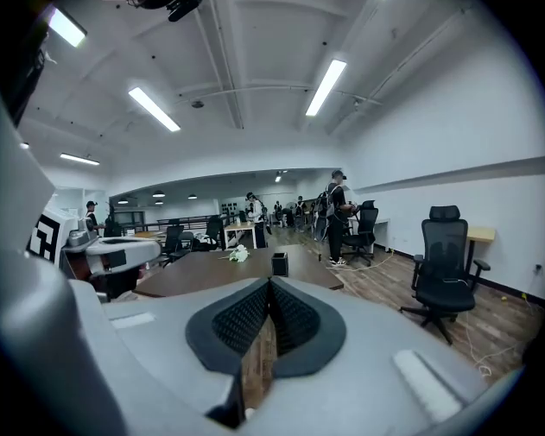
Operator: How far back from the lens is the table @ <204, 275> (feet)? Just the number.
Robot: 2.6
Operator: please estimate depth for the surface at <236, 150>
In feet, please. Just the number.
Robot: 9.9
Operator: Can you estimate how far the surface at <236, 150> is from the table @ <204, 275> (feet)? Just the number.
Robot: 10.2
Operator: What is the distance between the camera and the pen holder @ <279, 264> (feet)? Just the number.
Robot: 2.4
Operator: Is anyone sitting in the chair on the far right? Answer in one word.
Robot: No
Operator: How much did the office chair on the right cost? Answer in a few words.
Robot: Can't tell from the photo.
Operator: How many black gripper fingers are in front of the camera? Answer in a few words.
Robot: Two gripper fingers.
